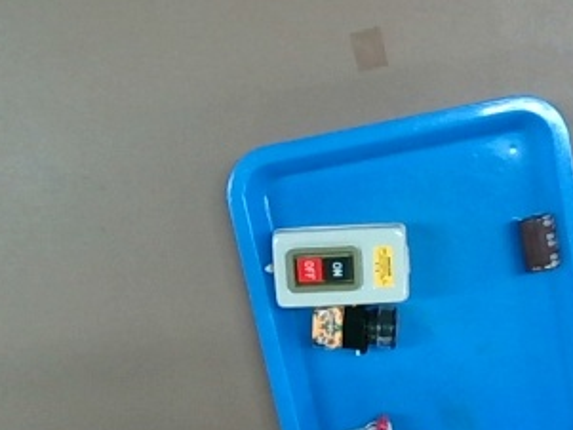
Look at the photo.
How far off is the spot at <570, 174> from the spot at <50, 406>? Answer in m. Use a full sentence.
Going straight from the spot at <50, 406> to the spot at <570, 174> covers 0.459 meters.

How far does the spot at <44, 206> lie from the point of view of this shot? Answer in m. Use a full sentence.
The spot at <44, 206> has a depth from the camera of 0.625 meters.

Could you estimate how far the spot at <463, 94> is from the camera? Answer in m. Use a full sentence.
The spot at <463, 94> has a depth from the camera of 0.578 meters.

How far from the camera would you say the spot at <570, 174> is? Answer in m. Use a full sentence.
The spot at <570, 174> sits 0.540 meters from the camera.

How far does the camera sit from the spot at <454, 44>? Answer in m. Use a full sentence.
The spot at <454, 44> lies at roughly 0.578 meters from the camera.

How far away does the spot at <143, 221> sit from the point where this was shot? Answer in m. Use a full sentence.
Along the camera's viewing axis, the spot at <143, 221> is 0.615 meters out.

what is distance between the spot at <259, 252> and the spot at <463, 94>
Answer in m. Use a full sentence.
The spot at <259, 252> and the spot at <463, 94> sit about 0.201 meters from each other.

